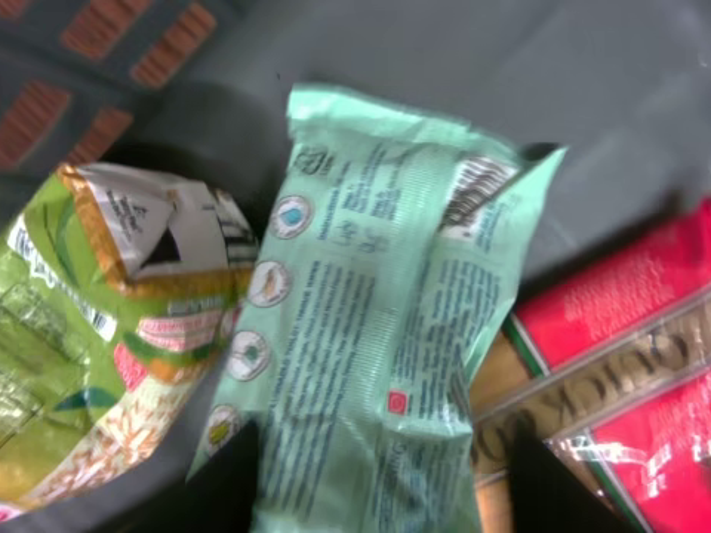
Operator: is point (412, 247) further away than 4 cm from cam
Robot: Yep.
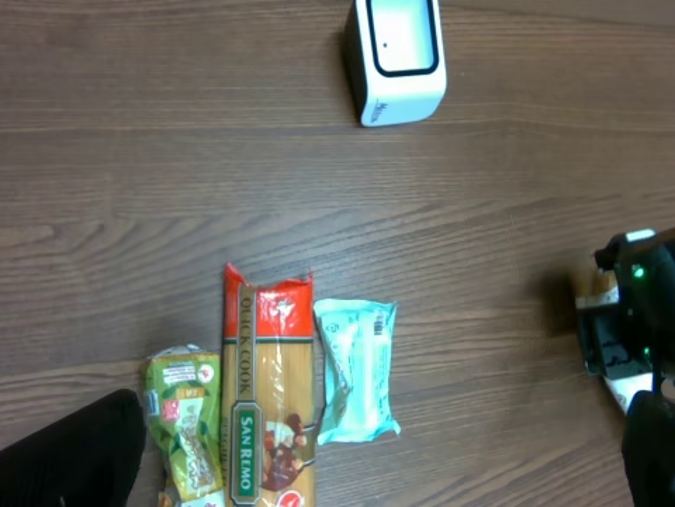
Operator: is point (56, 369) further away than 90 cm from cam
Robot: Nope.
